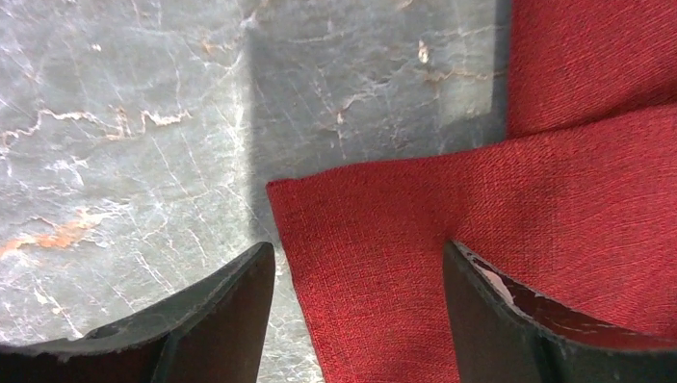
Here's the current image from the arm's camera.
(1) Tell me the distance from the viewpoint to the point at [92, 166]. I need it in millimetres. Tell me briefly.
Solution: Seen from the camera, the point at [92, 166] lies at a depth of 149 mm.
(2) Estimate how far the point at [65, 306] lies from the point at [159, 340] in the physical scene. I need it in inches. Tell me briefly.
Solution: As the crow flies, the point at [159, 340] to the point at [65, 306] is 5.4 in.
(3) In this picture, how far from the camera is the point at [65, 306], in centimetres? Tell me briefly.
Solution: Looking through the camera, the point at [65, 306] is about 17.4 cm away.
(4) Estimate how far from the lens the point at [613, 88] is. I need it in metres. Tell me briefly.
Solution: The point at [613, 88] lies at roughly 0.123 m from the camera.
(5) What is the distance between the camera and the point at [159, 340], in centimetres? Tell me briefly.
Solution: The camera sees the point at [159, 340] at a depth of 6.9 cm.
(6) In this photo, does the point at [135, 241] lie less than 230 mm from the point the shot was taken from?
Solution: yes
